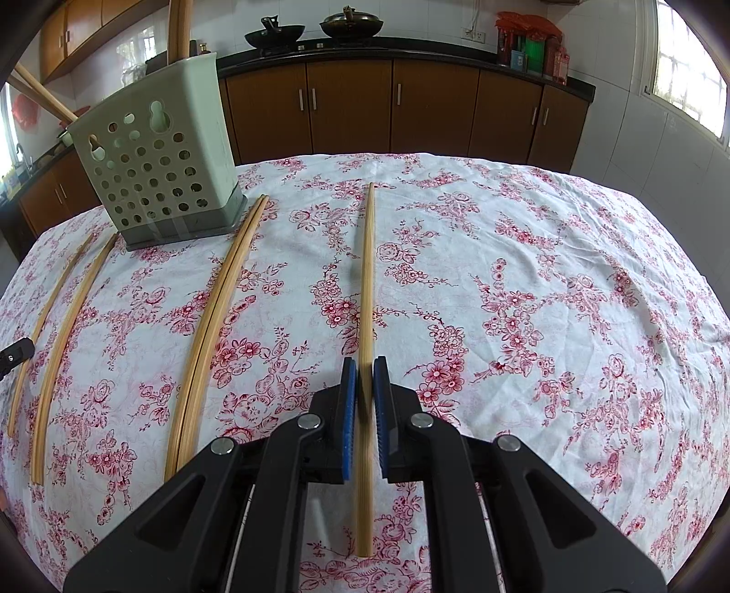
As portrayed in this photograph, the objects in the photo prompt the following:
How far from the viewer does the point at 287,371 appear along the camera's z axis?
5.12 inches

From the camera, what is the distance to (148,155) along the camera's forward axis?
0.453 feet

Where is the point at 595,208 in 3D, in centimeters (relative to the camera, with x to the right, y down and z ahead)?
(30.1, -11.5, 26.2)

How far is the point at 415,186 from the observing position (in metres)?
0.251

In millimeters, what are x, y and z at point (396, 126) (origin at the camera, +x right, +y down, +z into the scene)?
(149, -800, 1144)

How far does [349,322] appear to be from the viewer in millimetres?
149

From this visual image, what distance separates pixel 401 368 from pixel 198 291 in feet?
0.451

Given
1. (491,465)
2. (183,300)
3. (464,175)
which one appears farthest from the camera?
(464,175)

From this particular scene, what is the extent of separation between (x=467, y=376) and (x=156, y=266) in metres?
0.233

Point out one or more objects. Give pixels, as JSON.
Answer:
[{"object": "window", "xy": [685, 68]}, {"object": "outer chopsticks", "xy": [60, 341]}]

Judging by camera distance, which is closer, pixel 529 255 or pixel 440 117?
pixel 529 255

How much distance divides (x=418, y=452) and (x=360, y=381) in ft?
0.185

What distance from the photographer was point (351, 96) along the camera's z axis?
1.021 m

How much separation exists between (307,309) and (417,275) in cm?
7.0

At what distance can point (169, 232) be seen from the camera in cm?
19.4

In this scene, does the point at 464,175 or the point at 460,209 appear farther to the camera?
the point at 464,175

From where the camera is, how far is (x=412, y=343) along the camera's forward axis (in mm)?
141

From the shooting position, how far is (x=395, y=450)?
7.0 centimetres
